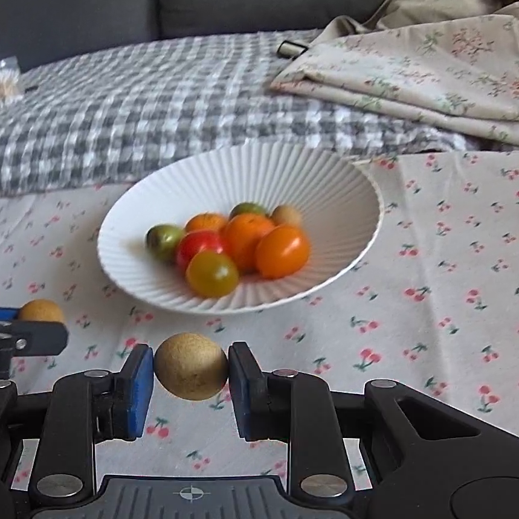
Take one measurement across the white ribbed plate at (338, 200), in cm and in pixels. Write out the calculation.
Actual size: about 20.7 cm
Edge pixels: (100, 261), (380, 197)
Apparent size = sqrt((380 - 100)^2 + (261 - 197)^2) = 287 px
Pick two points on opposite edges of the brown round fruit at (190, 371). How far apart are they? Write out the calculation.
Actual size: about 2.0 cm
Edge pixels: (190, 333), (190, 400)
Apparent size = 400 - 333 = 67 px
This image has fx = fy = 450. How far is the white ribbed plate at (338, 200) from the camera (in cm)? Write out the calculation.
Distance = focal length * actual size / apparent size = 450 * 20.7 / 287 = 32.5 cm
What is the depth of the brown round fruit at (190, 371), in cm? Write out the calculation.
Distance = focal length * actual size / apparent size = 450 * 2.0 / 67 = 13.4 cm
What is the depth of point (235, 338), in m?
0.286
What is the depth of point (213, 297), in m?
0.279
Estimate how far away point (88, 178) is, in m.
0.493
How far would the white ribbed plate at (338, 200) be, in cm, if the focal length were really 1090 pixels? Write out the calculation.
Distance = focal length * actual size / apparent size = 1090 * 20.7 / 287 = 78.6 cm
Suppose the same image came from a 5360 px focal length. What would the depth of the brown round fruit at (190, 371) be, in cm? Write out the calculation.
Distance = focal length * actual size / apparent size = 5360 * 2.0 / 67 = 160.0 cm
